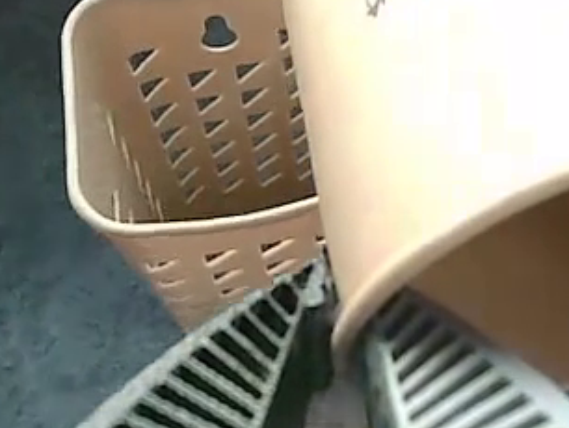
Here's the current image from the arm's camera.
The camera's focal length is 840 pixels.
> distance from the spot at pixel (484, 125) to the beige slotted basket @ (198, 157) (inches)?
9.1
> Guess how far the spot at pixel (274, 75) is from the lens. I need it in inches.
11.1
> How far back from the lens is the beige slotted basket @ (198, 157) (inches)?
12.7
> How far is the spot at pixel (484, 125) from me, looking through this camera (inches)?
4.0
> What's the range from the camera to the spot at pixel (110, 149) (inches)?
10.0
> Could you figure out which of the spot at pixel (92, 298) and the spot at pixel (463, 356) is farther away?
spot at pixel (92, 298)
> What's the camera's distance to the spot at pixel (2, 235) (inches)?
15.3
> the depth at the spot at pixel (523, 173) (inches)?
3.7
